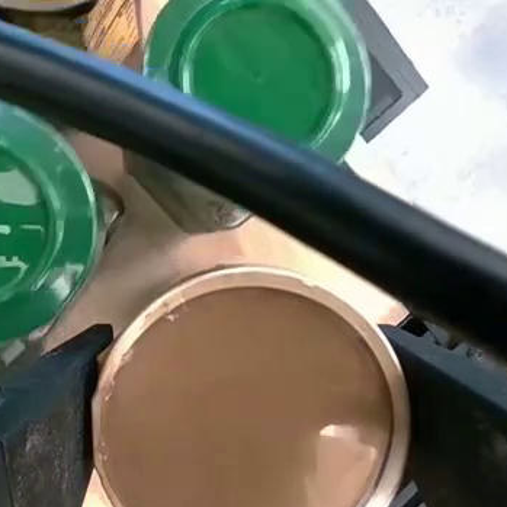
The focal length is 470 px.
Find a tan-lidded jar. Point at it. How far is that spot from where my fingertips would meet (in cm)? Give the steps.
Where the fingertips would meet: pixel (245, 345), depth ≈ 10.9 cm
Tan-lidded jar: pixel (250, 392), depth ≈ 8.6 cm
Forward = object depth - fingertip depth = 8.6 - 10.9 = -2.3 cm
Right of the fingertips ≈ -0.1 cm
Down from the fingertips ≈ 0.5 cm
Straight-line distance = sqrt(forward^2 + right^2 + down^2) = sqrt((-2.3)^2 + (-0.1)^2 + 0.5^2) = 2.4 cm
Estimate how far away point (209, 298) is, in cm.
8.6
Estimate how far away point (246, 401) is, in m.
0.09
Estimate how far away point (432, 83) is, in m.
1.15
